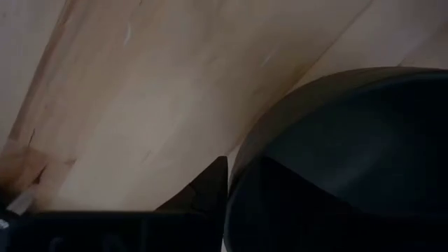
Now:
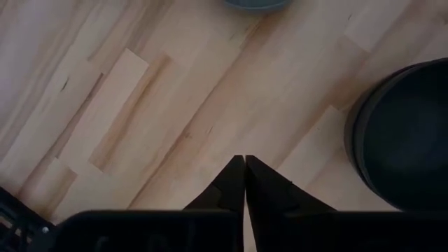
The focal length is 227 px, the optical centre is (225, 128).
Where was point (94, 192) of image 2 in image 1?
out of view
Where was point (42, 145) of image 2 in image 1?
out of view
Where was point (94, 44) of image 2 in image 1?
out of view
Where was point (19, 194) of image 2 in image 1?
out of view
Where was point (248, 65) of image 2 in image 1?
out of view
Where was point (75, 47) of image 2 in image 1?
out of view
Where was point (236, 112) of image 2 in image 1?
out of view
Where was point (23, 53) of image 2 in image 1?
out of view
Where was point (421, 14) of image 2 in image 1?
out of view
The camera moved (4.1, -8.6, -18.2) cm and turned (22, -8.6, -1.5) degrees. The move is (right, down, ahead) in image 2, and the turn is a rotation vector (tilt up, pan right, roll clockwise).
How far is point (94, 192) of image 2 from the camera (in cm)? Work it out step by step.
Same point in image 1: out of view, so can't triangulate
Depth by eye ≈ 34.8 cm
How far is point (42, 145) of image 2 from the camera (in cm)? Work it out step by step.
Same point in image 1: out of view, so can't triangulate
Depth by eye ≈ 34.7 cm
